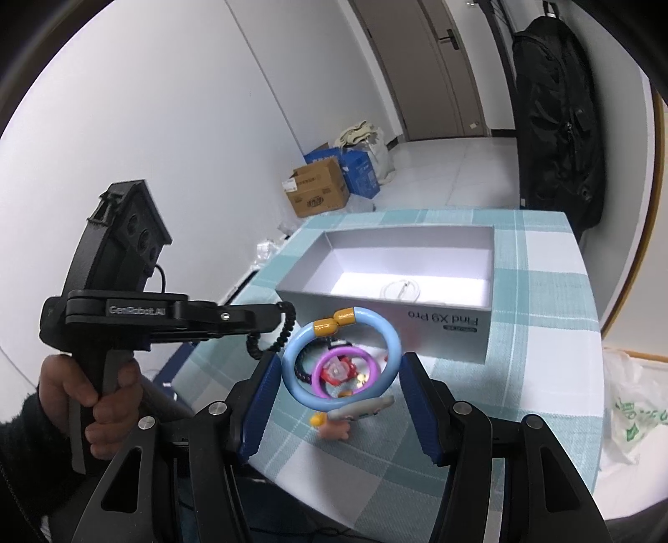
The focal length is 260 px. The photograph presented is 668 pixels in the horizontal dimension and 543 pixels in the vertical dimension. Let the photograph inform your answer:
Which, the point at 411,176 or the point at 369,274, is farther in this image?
the point at 411,176

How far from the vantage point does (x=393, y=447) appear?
151mm

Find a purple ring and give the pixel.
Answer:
(367, 358)

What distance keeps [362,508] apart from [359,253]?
0.798 ft

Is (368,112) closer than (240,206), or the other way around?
(240,206)

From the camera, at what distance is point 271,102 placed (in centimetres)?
106.9

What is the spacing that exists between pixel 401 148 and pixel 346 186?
1.282 meters

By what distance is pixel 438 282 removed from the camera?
0.248 metres

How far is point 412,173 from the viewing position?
61.63 inches

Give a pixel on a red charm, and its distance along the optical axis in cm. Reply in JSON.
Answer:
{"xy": [338, 372], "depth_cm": 19.5}

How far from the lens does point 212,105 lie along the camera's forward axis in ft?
2.706

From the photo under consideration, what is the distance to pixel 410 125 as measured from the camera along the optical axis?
2099 millimetres

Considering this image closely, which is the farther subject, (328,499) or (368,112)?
(368,112)

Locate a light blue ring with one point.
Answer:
(390,338)

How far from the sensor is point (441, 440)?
0.062 meters

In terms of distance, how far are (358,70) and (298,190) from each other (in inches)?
59.84

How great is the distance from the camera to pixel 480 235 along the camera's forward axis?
0.198 metres

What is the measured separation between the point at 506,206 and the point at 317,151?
40.34 inches

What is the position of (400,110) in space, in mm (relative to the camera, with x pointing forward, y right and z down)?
(2017, 580, -1757)

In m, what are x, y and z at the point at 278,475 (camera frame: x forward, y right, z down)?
(0.156, -0.048, 0.142)

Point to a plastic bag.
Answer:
[626, 414]
